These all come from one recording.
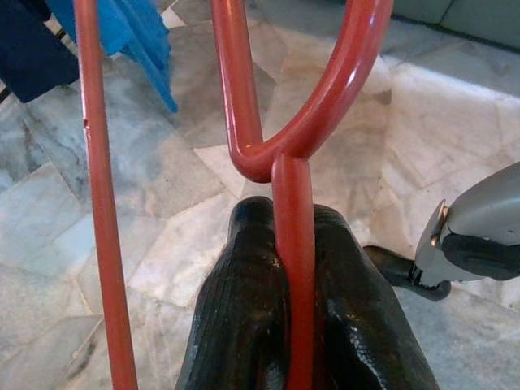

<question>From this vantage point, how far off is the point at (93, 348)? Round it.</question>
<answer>I'd estimate 71 cm.</answer>
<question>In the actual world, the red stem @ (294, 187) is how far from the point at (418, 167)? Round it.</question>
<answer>They're about 84 cm apart.</answer>
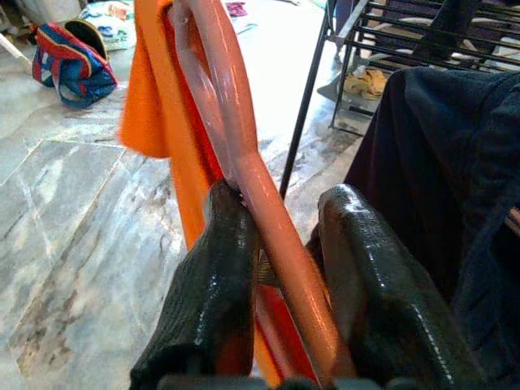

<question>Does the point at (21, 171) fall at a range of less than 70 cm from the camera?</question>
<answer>No</answer>
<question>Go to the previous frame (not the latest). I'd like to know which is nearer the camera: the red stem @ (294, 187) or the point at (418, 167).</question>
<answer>The red stem @ (294, 187) is closer.</answer>
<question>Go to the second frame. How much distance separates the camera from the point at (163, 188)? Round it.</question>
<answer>104 cm, roughly.</answer>
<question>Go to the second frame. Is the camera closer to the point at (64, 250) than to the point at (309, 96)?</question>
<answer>No</answer>
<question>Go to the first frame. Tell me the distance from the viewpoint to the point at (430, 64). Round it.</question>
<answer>I'd estimate 91 cm.</answer>
